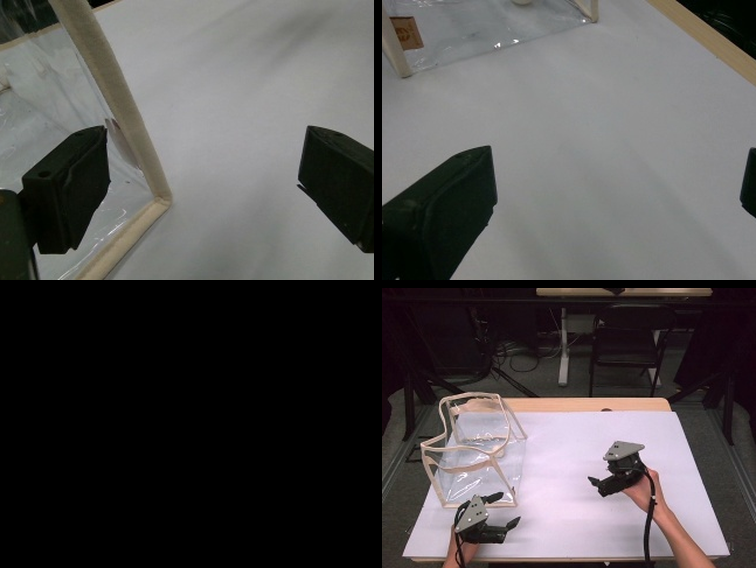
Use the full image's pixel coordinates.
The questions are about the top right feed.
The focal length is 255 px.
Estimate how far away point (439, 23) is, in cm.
30.3
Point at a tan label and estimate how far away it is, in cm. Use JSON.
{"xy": [405, 33], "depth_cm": 22.6}
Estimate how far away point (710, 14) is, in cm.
167.9
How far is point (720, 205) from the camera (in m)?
0.23
